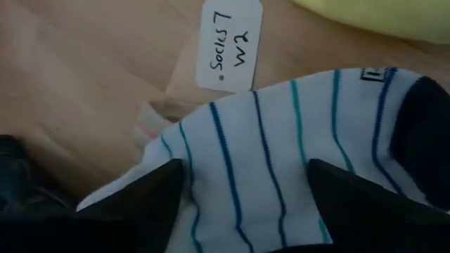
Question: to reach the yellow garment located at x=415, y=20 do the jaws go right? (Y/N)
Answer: Y

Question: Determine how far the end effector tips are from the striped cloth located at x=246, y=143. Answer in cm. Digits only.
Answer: 1.2

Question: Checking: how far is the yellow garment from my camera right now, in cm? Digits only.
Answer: 8.9

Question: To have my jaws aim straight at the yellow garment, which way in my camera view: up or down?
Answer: up

